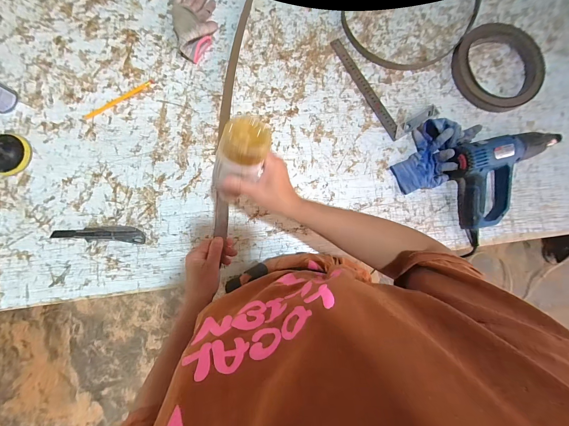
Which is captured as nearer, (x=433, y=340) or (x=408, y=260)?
(x=433, y=340)

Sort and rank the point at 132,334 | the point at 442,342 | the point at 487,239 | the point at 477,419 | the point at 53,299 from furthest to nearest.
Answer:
the point at 132,334
the point at 487,239
the point at 53,299
the point at 442,342
the point at 477,419

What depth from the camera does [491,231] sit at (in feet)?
1.879

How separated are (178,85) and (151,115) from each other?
94mm

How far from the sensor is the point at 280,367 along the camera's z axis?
0.723 ft

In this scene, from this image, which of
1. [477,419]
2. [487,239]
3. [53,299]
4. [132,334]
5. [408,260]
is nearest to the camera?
[477,419]

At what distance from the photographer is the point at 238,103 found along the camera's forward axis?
1.944ft

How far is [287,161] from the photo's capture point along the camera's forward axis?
0.585 m

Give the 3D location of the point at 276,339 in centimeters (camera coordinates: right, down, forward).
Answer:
(-0.8, 12.7, 25.4)

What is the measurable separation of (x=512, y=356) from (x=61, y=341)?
5.141ft

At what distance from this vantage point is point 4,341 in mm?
1106

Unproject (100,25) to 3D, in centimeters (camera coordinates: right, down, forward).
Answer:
(-43.1, -44.1, 59.3)

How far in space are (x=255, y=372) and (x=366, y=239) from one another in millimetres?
236

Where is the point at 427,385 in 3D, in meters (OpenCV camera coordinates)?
(0.097, 0.117, 0.171)

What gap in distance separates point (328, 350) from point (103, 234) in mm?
515

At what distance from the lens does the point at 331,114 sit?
60.4 centimetres

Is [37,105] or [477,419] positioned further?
[37,105]

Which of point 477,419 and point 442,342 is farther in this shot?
point 442,342

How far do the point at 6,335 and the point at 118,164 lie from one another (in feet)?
3.984

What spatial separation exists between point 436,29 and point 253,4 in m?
0.467

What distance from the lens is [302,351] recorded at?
0.732 feet

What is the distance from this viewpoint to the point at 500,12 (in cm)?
65.8

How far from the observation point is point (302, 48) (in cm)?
62.2
